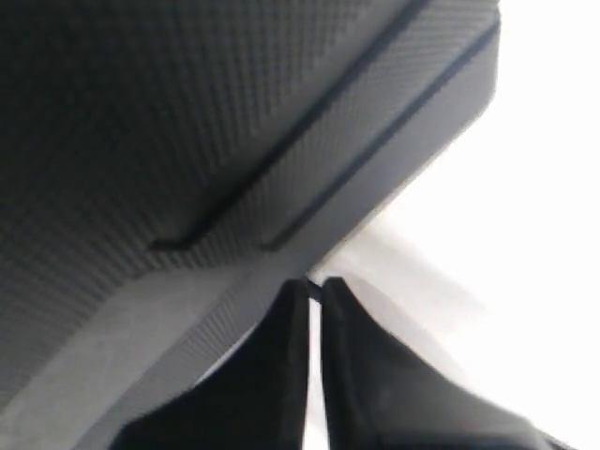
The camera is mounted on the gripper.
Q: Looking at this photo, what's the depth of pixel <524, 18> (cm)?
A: 17.0 cm.
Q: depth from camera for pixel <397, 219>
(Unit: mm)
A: 183 mm.
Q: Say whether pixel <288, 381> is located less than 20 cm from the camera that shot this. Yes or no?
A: Yes.
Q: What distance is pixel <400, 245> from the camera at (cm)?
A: 18.3 cm.
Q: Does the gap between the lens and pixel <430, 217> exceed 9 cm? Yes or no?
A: Yes.
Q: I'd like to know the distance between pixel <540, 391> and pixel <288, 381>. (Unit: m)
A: 0.139 m.
